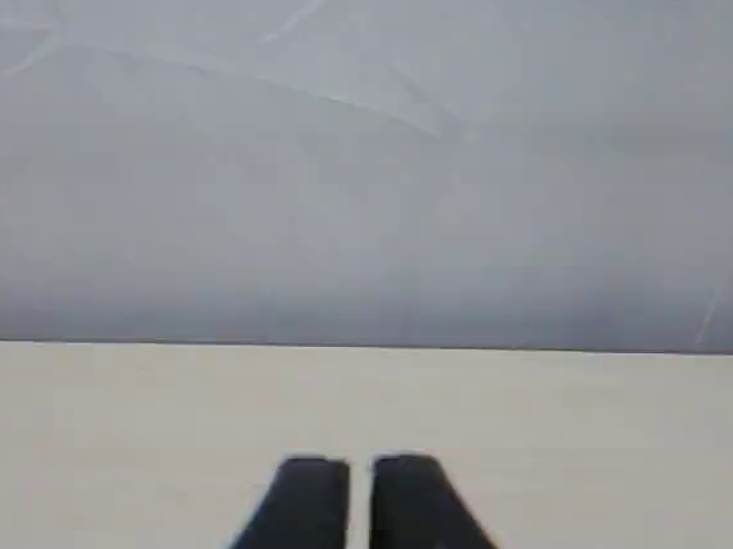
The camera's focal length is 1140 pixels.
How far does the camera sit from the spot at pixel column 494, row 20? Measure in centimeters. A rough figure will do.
About 66 cm.
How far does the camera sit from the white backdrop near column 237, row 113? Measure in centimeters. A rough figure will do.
About 68 cm.
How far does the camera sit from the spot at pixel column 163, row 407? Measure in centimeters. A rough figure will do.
About 61 cm.
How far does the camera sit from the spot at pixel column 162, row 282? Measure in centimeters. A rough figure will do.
About 71 cm.
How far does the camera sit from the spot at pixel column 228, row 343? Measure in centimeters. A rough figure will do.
About 73 cm.
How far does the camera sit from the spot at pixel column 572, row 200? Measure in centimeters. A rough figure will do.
About 69 cm.
